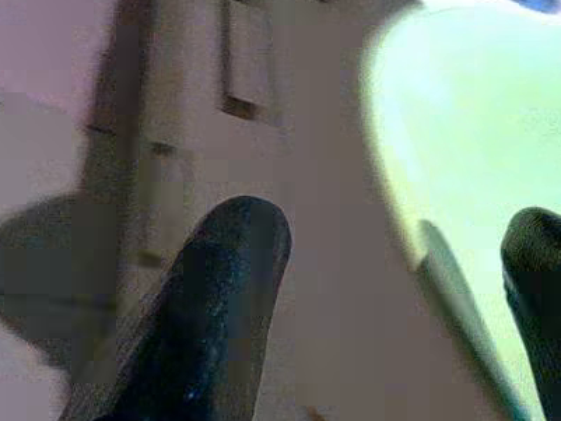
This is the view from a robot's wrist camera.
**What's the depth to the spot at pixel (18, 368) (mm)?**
809 mm

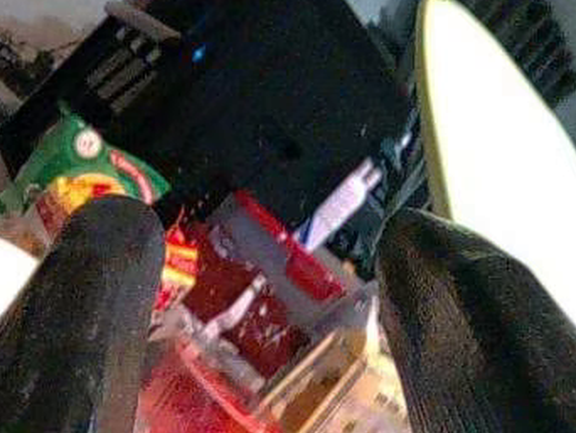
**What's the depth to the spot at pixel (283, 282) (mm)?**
748 mm

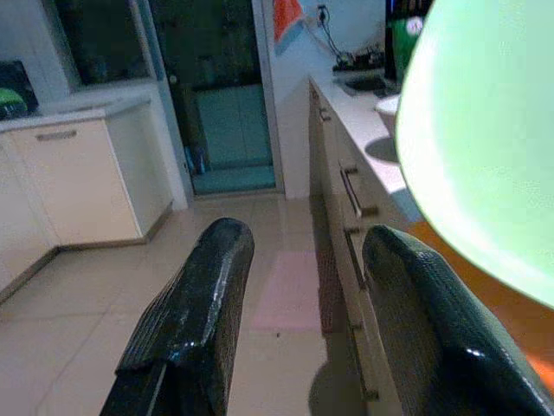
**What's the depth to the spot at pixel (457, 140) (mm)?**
159 mm

